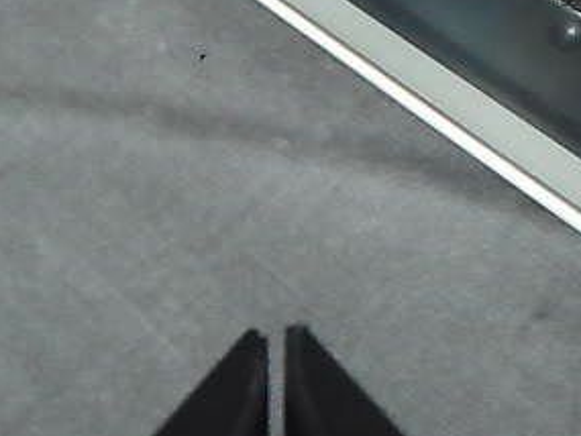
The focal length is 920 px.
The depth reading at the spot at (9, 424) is 37 cm.
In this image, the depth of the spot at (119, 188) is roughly 41 cm.
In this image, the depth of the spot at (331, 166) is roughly 41 cm.
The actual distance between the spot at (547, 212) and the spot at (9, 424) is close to 24 cm.
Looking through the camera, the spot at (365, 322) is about 38 cm away.
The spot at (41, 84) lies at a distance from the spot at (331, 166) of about 15 cm.
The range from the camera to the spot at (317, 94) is 42 cm.
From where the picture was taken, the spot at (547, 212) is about 39 cm away.
